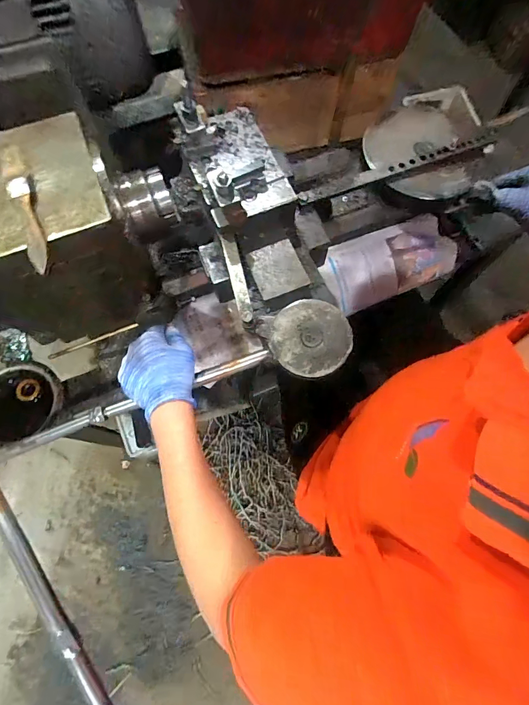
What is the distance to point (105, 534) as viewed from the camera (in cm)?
122.1

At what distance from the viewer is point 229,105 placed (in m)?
0.644

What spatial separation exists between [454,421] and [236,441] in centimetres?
107.2

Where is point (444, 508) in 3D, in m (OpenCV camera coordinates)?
(0.094, 0.082, 0.196)

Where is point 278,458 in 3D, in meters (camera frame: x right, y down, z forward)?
(0.048, 0.347, 1.229)

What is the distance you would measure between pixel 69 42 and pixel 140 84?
0.120 meters

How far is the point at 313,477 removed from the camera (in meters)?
0.557

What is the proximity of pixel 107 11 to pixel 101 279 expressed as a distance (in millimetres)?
403

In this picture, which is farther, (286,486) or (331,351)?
(286,486)

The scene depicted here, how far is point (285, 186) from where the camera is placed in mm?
499

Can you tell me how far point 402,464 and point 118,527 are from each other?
3.977 ft

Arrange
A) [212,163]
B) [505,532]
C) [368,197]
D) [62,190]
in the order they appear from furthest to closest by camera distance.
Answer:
1. [368,197]
2. [212,163]
3. [62,190]
4. [505,532]

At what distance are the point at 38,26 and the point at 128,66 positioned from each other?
0.439ft

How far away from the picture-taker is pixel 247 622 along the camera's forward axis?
0.264m

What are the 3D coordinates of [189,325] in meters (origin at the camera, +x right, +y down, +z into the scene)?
(-0.126, -0.046, 0.628)

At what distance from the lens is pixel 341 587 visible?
26.6 cm

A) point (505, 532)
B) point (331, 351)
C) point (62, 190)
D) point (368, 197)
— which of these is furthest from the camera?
point (368, 197)

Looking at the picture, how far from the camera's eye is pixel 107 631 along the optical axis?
1.123 m

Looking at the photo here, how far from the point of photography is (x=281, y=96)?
0.644m

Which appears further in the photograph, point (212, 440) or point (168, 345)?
point (212, 440)

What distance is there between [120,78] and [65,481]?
1241 mm

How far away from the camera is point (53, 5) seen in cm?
51.0

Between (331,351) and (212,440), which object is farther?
(212,440)
